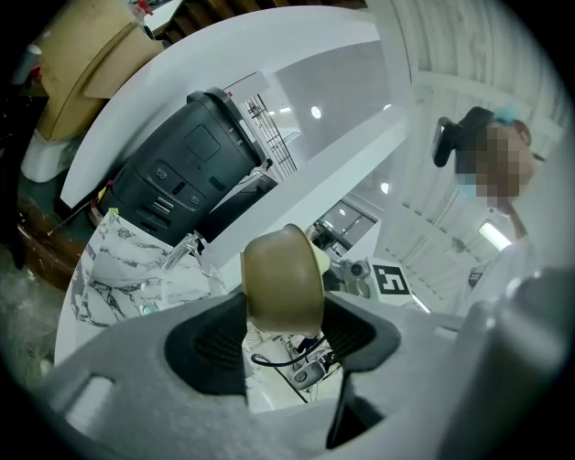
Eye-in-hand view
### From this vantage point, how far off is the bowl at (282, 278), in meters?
0.10 meters

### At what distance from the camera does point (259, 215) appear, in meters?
0.73 meters

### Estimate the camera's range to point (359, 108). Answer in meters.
2.82 meters

